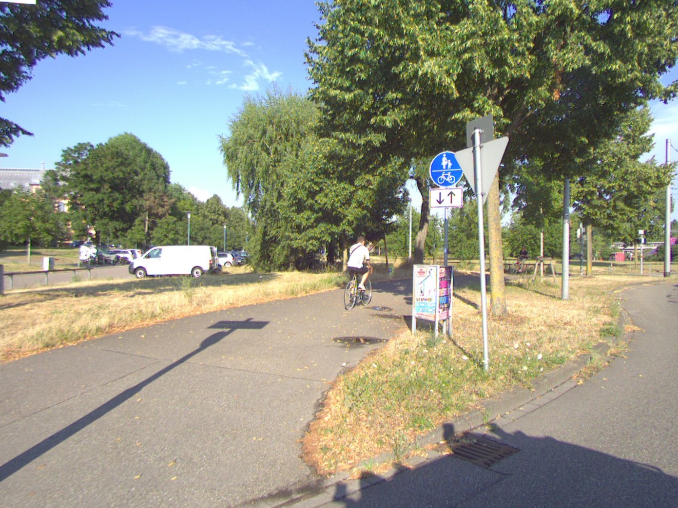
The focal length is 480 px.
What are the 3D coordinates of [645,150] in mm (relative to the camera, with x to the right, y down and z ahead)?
(16848, -5495, 26816)

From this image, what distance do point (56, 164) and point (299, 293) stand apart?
65.3m

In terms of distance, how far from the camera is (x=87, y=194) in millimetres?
65878

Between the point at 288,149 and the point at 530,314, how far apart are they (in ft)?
59.3

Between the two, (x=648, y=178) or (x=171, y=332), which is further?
(x=648, y=178)

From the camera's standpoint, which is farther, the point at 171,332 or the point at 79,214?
the point at 79,214

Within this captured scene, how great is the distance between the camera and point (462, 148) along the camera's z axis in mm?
6243

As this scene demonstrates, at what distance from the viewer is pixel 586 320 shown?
394 inches

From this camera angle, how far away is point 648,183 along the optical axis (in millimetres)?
25670

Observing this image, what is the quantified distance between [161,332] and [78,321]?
5.01ft

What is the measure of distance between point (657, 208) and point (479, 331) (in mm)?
45524

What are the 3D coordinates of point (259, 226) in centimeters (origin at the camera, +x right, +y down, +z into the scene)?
(-485, -161, 2934)

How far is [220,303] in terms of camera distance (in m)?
11.8

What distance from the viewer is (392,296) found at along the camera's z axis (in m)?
14.5

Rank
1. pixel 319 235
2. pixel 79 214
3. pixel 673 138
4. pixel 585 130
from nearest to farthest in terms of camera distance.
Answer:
pixel 585 130
pixel 319 235
pixel 673 138
pixel 79 214

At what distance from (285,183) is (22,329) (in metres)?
18.9

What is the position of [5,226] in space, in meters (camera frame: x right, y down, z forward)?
(-23.71, -1.90, 34.04)

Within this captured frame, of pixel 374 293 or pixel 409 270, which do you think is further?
pixel 409 270

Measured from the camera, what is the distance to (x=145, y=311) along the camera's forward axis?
9.51m

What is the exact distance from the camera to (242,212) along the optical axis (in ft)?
89.2

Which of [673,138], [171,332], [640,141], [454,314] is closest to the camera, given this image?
[171,332]

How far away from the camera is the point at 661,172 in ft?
84.5

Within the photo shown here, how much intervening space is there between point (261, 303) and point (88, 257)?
109 ft
